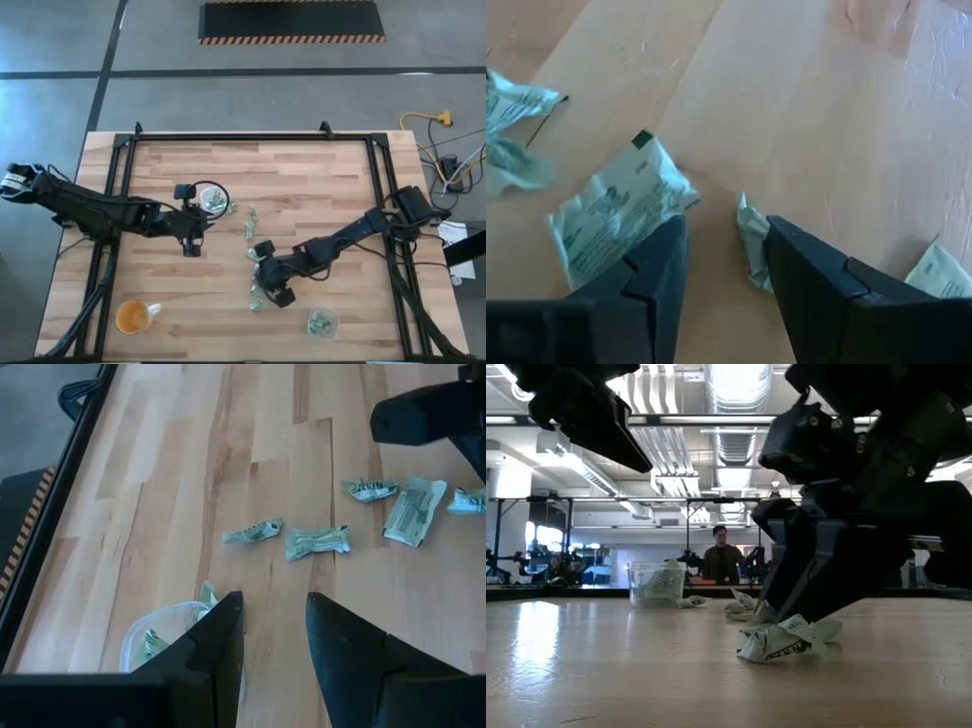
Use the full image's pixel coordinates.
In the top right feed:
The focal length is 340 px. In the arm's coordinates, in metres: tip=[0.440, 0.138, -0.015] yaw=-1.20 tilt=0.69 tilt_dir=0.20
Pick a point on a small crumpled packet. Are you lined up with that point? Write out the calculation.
Small crumpled packet: pixel (754, 241)
Going straight down, the gripper lands at: (730, 235)
Error right in the image ≈ 0.007 m
Error up in the image ≈ -0.002 m
Image right, in the arm's axes = (cos(yaw), sin(yaw)) = (cos(-1.20), sin(-1.20)) = (0.362, -0.932)
Image up, in the arm's axes = (-sin(yaw), cos(yaw)) = (0.932, 0.362)
Move = error right × image right + error up × image up = 0.007 × (0.362, -0.932) + (-0.002) × (0.932, 0.362) = (0.001, -0.007) m
New position = tip + move = (0.440, 0.138) + (0.001, -0.007) = (0.441, 0.131) m
Length of the move = √(0.001² + (-0.007)²) = 0.007 m
Lined up (within 0.02 m)? 0.007 < 0.02, so yes
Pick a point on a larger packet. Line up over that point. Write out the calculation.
Larger packet: pixel (615, 216)
Going straight down, the gripper lands at: (730, 235)
Error right in the image ≈ -0.037 m
Error up in the image ≈ 0.004 m
Image right, in the arm's axes = (cos(yaw), sin(yaw)) = (cos(-1.20), sin(-1.20)) = (0.362, -0.932)
Image up, in the arm's axes = (-sin(yaw), cos(yaw)) = (0.932, 0.362)
Move = error right × image right + error up × image up = -0.037 × (0.362, -0.932) + 0.004 × (0.932, 0.362) = (-0.010, 0.036) m
New position = tip + move = (0.440, 0.138) + (-0.010, 0.036) = (0.430, 0.174) m
Length of the move = √((-0.010)² + 0.036²) = 0.037 m
Lined up before moving (within 0.02 m)? 0.037 ≥ 0.02, so no
